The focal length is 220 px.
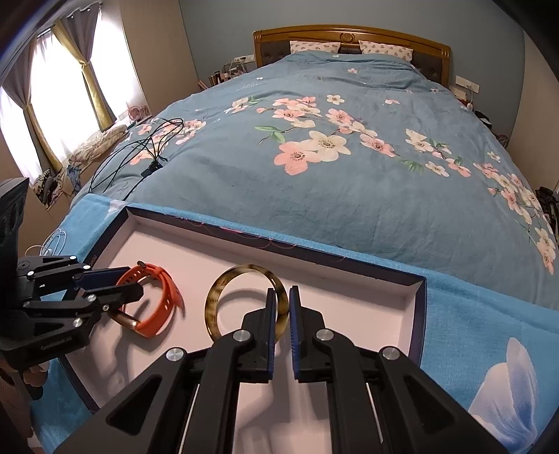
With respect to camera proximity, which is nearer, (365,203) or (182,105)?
(365,203)

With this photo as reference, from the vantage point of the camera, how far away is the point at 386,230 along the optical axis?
27.6 cm

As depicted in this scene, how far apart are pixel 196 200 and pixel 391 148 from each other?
0.421 m

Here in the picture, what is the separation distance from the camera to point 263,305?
148 mm

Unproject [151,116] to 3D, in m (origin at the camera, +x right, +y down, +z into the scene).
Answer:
(-1.387, -1.356, 1.709)

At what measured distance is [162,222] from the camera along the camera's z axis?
0.190m

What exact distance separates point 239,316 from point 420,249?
10.11 inches

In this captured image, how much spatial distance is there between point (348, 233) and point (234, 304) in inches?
7.85

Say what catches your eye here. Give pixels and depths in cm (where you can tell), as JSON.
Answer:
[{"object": "box floor", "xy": [349, 304], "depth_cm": 14.1}, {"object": "strap", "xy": [157, 300]}, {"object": "bangle", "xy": [224, 290]}]

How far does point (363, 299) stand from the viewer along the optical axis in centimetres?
14.1

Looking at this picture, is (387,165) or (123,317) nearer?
(123,317)

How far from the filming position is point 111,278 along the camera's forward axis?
0.147m

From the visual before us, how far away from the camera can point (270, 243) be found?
0.150 meters

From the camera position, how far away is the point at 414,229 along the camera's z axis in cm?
26.3

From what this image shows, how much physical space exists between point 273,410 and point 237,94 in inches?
38.86

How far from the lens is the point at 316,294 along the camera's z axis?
0.489ft

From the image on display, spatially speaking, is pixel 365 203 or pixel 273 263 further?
pixel 365 203

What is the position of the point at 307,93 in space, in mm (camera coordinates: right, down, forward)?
(88, -485, 577)
